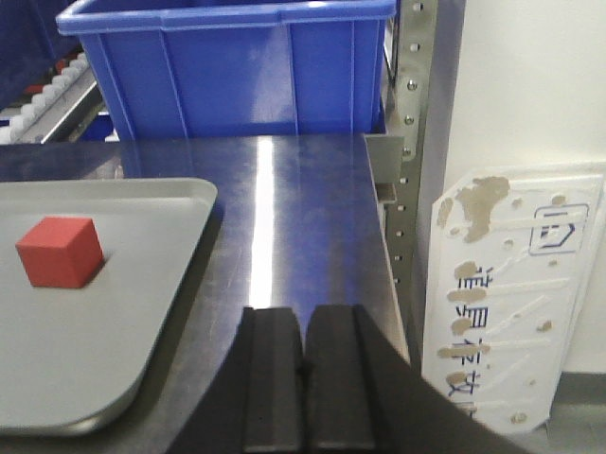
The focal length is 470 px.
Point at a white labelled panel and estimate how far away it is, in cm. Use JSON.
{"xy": [502, 294], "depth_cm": 92.1}
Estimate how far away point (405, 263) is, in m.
0.825
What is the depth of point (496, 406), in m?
1.068
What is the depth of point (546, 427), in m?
1.121
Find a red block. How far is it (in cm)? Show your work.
Location: (60, 250)
Opposite edges: (59, 217), (59, 287)
Span in the image = 287 - 217 = 70 px
Real span ~ 4.8 cm
Distance = focal length * real span / span in the image = 470 * 4.8 / 70 = 32.2 cm
